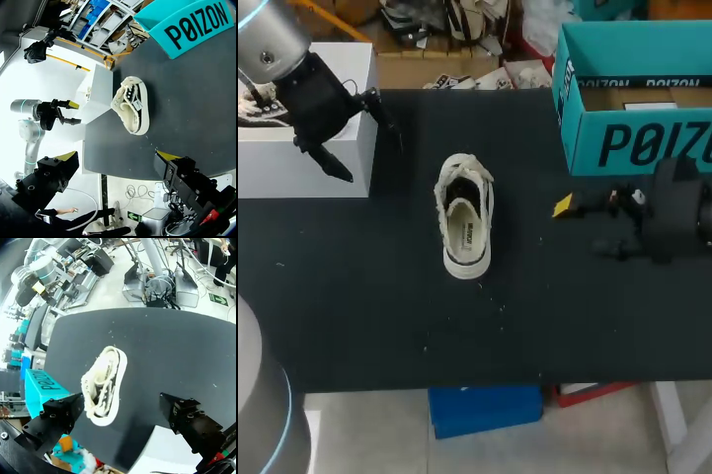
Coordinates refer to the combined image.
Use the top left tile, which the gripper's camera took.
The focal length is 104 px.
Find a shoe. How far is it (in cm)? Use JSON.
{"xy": [132, 105], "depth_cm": 33.7}
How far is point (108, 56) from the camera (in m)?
1.959
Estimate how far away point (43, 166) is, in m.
0.061
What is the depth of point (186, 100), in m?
0.258
